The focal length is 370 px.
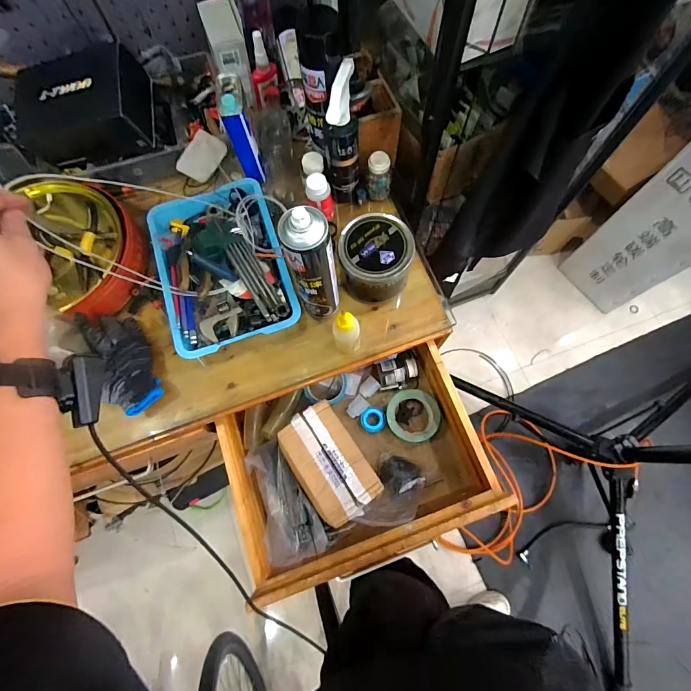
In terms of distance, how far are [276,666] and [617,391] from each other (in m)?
1.53

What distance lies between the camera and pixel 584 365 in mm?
1455

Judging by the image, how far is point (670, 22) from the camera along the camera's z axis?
1.943 ft

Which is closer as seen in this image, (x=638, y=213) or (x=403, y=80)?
(x=403, y=80)

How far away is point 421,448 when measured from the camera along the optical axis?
775 mm

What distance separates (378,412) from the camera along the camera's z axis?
779 millimetres

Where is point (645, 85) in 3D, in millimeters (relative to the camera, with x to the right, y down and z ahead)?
(545, -472, 674)

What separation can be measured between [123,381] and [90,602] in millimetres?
1008

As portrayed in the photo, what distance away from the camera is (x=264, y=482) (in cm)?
69.9

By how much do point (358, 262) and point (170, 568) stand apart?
1.38 metres

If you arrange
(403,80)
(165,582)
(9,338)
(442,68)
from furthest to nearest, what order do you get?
1. (165,582)
2. (403,80)
3. (442,68)
4. (9,338)

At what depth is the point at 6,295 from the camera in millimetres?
315

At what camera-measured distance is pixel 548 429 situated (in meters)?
1.21

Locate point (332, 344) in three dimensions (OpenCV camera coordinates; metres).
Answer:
(-0.023, -0.002, 0.672)

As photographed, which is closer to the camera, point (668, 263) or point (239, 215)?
point (239, 215)

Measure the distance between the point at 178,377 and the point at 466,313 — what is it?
3.863ft

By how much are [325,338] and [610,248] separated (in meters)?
1.21

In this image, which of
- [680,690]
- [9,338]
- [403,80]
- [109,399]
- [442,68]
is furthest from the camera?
[680,690]

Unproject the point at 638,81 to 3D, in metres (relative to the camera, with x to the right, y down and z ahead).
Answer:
(0.530, -0.477, 0.672)

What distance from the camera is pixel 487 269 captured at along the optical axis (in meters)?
1.30

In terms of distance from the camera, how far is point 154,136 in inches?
27.40

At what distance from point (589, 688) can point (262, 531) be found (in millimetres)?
509
